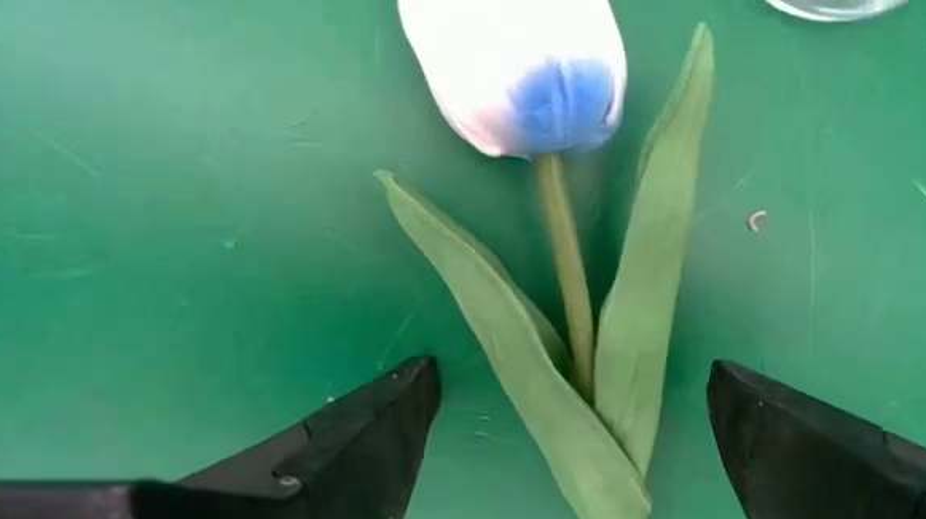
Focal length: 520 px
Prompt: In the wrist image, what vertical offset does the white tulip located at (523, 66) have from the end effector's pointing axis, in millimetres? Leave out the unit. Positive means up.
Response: +61

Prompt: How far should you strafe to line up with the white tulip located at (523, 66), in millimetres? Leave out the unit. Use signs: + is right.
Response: -7

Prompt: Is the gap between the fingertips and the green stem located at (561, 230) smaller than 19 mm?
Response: no

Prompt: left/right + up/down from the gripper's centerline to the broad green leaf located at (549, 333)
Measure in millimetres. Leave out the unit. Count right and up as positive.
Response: [-2, +13]

